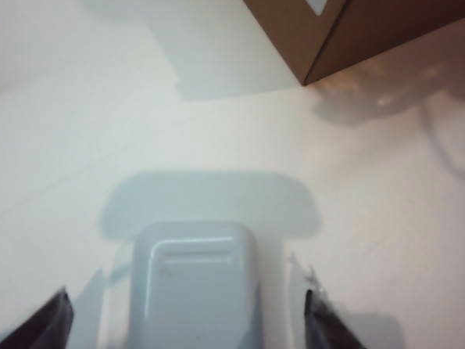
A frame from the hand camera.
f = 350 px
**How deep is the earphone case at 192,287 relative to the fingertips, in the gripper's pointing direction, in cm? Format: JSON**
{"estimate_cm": 1.4}

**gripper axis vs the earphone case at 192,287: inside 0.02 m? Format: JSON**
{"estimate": true}

